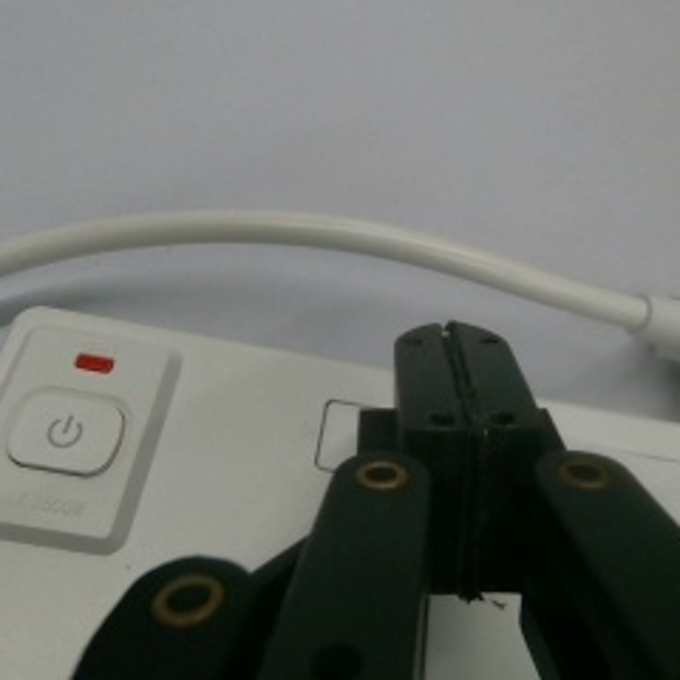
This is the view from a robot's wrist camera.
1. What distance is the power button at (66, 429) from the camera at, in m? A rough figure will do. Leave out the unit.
0.11
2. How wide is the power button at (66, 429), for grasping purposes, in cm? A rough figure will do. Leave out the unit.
2
